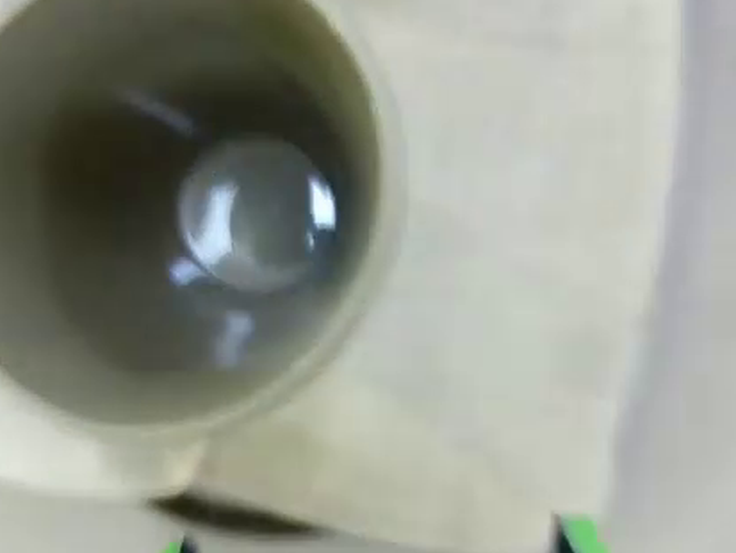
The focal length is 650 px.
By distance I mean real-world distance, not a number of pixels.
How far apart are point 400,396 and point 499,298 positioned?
57 mm

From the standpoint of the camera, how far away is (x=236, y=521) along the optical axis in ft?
0.77

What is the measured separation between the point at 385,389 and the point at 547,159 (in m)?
0.12

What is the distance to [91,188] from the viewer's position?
160 mm

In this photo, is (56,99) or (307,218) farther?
(307,218)

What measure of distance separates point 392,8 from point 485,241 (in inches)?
4.11

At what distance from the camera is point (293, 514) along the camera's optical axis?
24.2 centimetres

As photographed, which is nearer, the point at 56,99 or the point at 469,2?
the point at 56,99

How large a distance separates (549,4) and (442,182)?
0.09 meters

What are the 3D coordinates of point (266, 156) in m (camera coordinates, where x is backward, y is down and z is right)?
(-0.248, -0.047, -0.039)

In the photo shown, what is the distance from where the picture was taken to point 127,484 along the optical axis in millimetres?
235

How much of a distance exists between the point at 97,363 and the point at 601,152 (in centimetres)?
20.8

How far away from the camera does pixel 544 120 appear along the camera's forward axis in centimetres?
25.6

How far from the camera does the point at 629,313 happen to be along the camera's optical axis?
249mm

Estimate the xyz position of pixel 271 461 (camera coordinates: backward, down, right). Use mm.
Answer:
(-256, 76, -39)

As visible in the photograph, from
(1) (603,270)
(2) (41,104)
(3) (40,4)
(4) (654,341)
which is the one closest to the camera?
(3) (40,4)

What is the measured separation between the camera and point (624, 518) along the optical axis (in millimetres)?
279

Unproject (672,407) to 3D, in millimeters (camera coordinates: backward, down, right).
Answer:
(-277, 59, 144)

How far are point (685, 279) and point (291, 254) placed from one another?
0.18m

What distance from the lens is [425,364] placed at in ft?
0.85

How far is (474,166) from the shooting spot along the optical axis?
0.26 m

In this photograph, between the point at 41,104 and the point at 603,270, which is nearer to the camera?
the point at 41,104

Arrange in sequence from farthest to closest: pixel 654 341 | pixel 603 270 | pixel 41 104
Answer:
pixel 654 341 → pixel 603 270 → pixel 41 104
